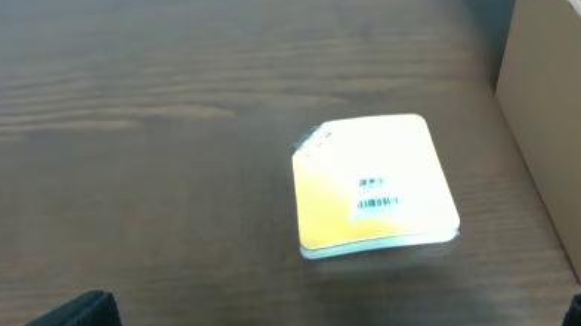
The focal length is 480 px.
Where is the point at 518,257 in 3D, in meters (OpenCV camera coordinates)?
(0.113, 0.047, 0.229)

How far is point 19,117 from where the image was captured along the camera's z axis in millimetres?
342

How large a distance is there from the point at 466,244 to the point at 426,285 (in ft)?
0.104

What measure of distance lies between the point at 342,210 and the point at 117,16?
11.05 inches

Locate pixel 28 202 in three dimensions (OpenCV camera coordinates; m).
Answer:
(-0.150, 0.023, 0.291)

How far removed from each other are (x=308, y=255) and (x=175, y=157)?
0.363ft

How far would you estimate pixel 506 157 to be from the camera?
26.9 cm

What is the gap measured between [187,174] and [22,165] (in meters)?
0.106

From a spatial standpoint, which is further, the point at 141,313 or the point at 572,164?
the point at 141,313

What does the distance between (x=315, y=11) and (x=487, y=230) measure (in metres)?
0.229

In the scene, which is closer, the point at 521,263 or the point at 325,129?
the point at 521,263

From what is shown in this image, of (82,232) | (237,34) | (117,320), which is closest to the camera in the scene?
(117,320)

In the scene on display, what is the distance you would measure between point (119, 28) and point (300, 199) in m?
0.244

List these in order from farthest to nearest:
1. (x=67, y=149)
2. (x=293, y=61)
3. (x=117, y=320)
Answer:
(x=293, y=61) → (x=67, y=149) → (x=117, y=320)

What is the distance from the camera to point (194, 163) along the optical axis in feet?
0.971

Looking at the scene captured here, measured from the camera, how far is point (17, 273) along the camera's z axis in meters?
0.261

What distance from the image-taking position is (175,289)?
0.243m

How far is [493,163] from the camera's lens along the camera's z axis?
268 millimetres

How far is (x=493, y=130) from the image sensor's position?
0.283 m

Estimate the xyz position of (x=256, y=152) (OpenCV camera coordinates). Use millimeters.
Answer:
(-20, -6, 295)

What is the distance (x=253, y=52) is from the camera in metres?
0.358

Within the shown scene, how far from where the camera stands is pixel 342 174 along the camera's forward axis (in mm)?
252

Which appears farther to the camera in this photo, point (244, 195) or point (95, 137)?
point (95, 137)
